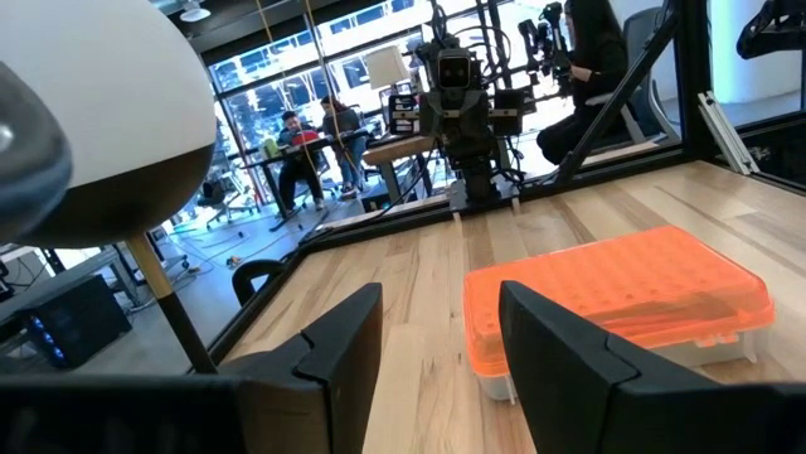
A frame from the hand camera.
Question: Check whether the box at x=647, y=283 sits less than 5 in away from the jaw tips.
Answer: No.

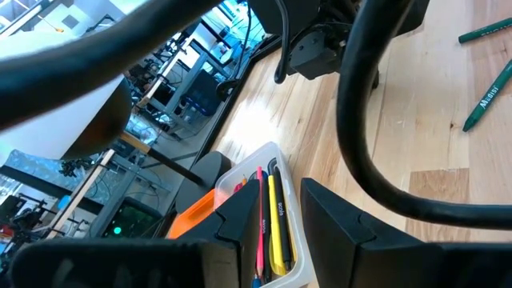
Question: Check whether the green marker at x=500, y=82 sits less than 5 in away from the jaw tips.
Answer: No.

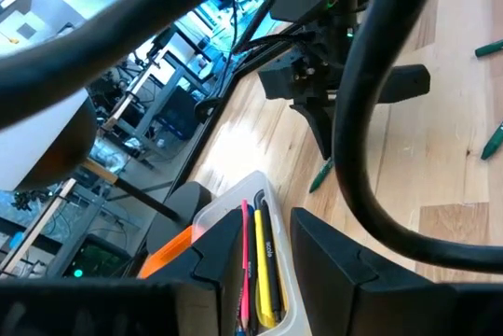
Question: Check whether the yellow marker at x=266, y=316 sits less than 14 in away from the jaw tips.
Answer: Yes.

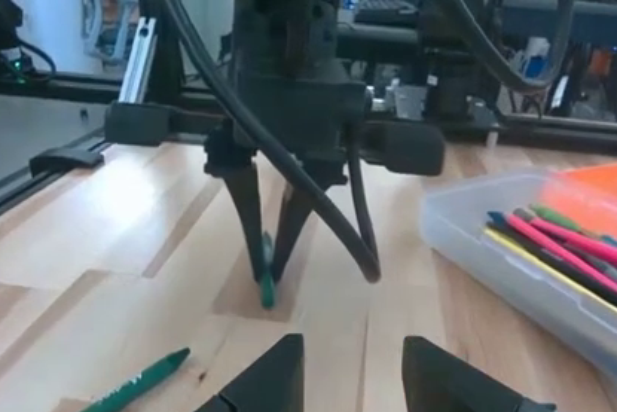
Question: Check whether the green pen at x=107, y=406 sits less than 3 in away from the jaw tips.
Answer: No.

